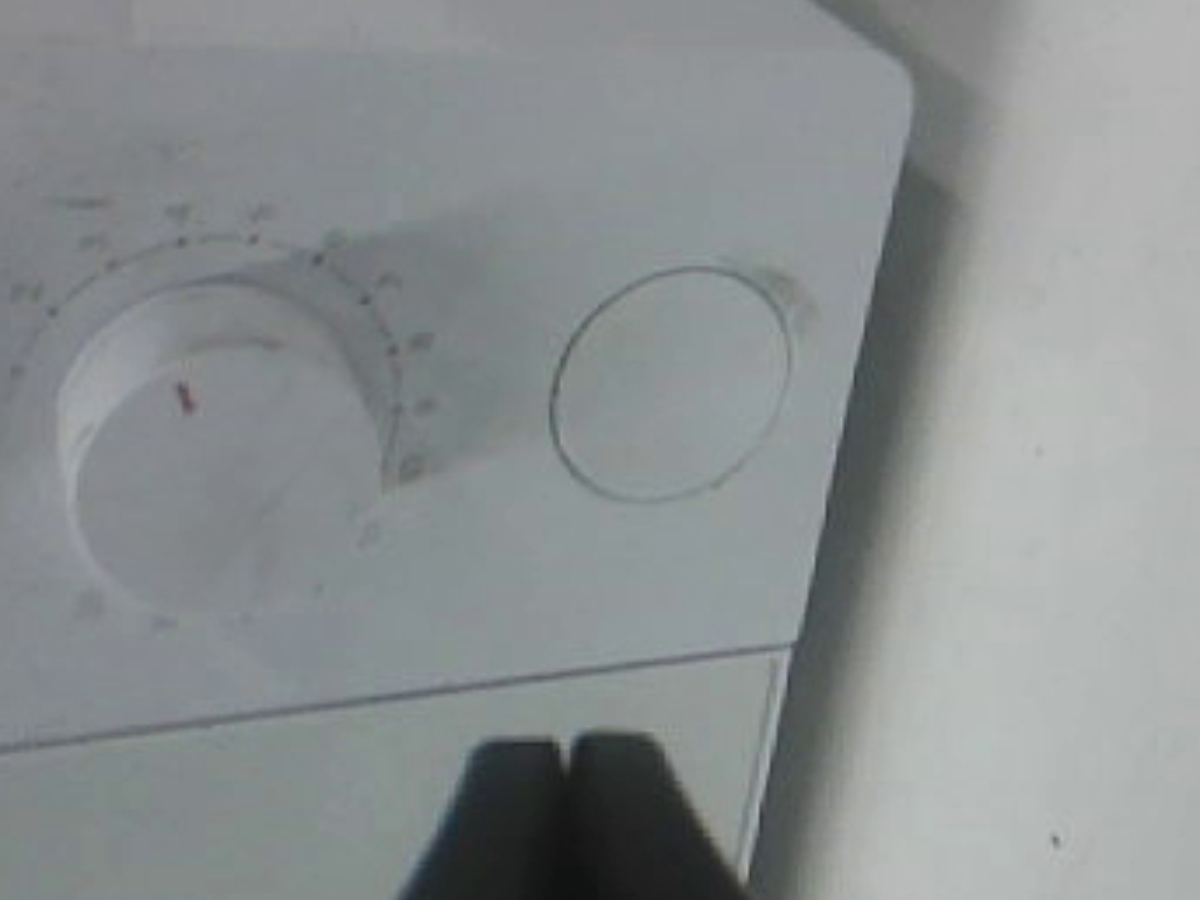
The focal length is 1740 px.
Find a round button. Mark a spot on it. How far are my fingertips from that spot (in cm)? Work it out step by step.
Where the fingertips would meet: at (548, 864), depth: about 12.0 cm
Round button: at (673, 383), depth: about 23.4 cm
Forward = object depth - fingertip depth = 23.4 - 12.0 = 11.4 cm
Right of the fingertips: about 1.7 cm
Down from the fingertips: about -3.5 cm
Total distance = sqrt(forward^2 + right^2 + down^2) = sqrt(11.4^2 + 1.7^2 + (-3.5)^2) = 12.0 cm
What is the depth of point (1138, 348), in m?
0.210
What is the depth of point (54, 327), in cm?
20.4
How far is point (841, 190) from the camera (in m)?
0.228
